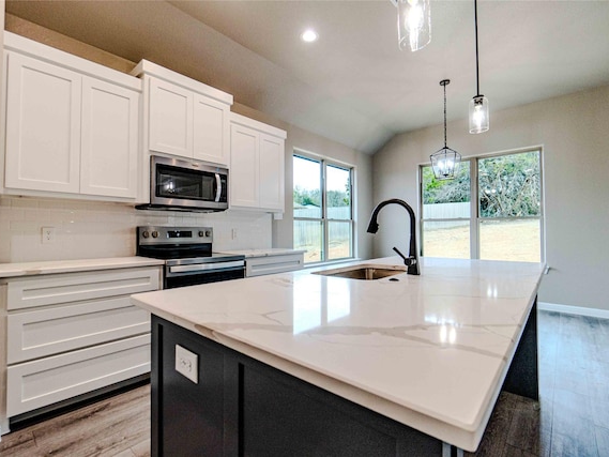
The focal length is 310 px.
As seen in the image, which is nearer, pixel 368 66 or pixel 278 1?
pixel 278 1

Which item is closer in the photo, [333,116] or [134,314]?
[134,314]

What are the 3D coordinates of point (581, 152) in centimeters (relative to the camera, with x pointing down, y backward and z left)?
(-98, -414, -356)

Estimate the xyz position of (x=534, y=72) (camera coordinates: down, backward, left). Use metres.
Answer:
(-1.76, -3.60, -2.59)

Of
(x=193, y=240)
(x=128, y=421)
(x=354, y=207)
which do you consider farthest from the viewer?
(x=354, y=207)

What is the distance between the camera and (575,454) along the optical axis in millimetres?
1602

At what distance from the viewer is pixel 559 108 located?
427 centimetres

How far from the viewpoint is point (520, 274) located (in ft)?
5.65

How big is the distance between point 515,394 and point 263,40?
3446 mm

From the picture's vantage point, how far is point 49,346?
174 cm

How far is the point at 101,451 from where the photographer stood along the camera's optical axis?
1517 millimetres

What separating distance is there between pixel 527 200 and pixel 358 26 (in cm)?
360

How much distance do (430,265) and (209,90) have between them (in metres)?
2.36

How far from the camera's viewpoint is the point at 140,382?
220 cm

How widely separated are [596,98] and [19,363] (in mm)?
6242

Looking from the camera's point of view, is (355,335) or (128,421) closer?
(355,335)

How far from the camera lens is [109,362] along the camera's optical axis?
1967 mm

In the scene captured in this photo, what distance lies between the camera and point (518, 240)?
4.66 m

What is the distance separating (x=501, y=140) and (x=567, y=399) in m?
3.73

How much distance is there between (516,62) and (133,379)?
4622mm

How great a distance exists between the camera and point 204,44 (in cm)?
273

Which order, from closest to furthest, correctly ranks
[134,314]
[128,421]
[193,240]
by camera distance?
[128,421] < [134,314] < [193,240]

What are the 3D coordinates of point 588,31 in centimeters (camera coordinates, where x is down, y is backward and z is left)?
(-178, -290, -255)
